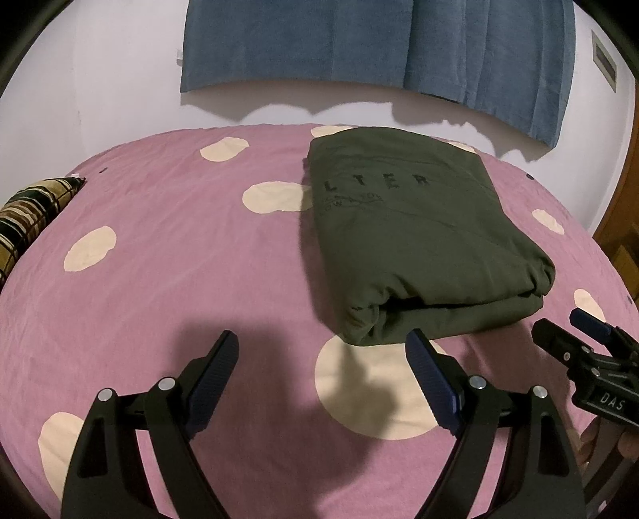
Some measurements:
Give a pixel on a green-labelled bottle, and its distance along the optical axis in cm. I can't find the green-labelled bottle in this picture.
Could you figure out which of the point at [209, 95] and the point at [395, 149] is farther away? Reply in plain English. the point at [209, 95]
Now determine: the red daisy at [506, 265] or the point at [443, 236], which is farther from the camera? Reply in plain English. I can't answer that: there isn't a red daisy in the photo.
